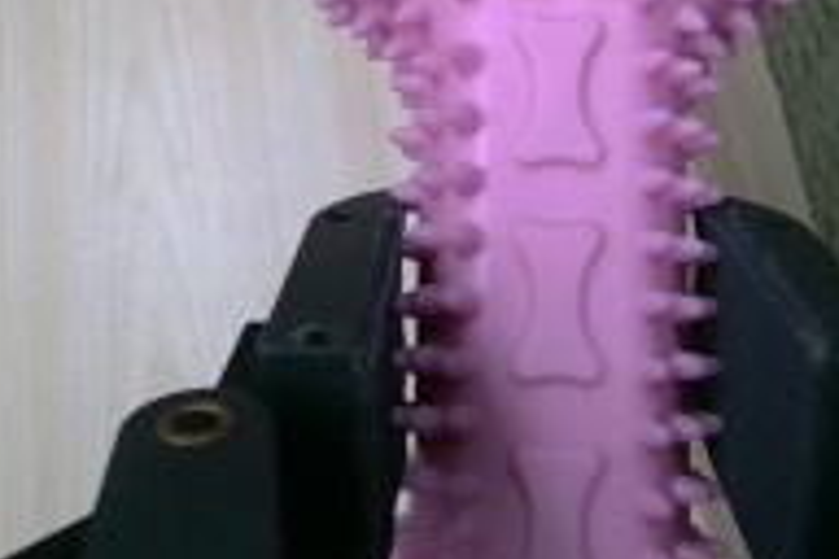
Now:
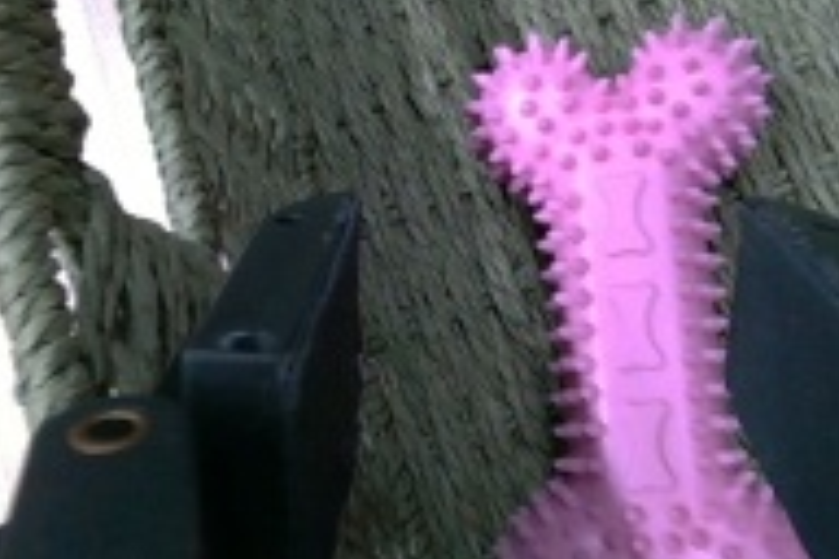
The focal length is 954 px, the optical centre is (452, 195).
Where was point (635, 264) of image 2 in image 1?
moved
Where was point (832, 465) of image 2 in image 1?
on the gripper
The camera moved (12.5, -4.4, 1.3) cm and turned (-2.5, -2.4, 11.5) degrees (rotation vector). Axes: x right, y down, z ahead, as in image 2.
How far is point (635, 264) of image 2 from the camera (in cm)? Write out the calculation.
Match in image 1: it moved, so can't triangulate
Depth by eye ≈ 17.0 cm
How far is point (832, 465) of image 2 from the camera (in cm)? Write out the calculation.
Match in image 1: it moves with the camera, so can't triangulate
Depth by eye ≈ 7.8 cm
